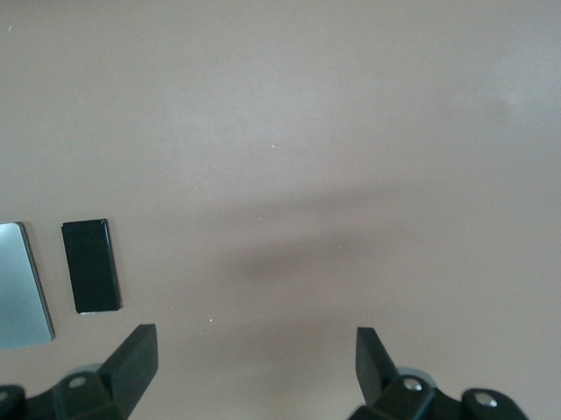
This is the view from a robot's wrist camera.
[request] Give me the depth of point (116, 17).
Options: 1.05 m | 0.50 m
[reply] 0.50 m
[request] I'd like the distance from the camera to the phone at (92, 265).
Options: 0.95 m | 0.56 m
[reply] 0.56 m
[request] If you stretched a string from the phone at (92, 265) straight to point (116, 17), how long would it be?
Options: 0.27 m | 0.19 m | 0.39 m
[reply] 0.39 m
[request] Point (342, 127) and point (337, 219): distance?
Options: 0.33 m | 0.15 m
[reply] 0.15 m
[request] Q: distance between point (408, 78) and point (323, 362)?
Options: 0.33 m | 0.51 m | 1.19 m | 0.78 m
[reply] 0.51 m
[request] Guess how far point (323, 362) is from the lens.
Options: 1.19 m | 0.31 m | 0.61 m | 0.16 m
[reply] 0.61 m
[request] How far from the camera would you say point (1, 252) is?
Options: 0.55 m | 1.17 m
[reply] 0.55 m
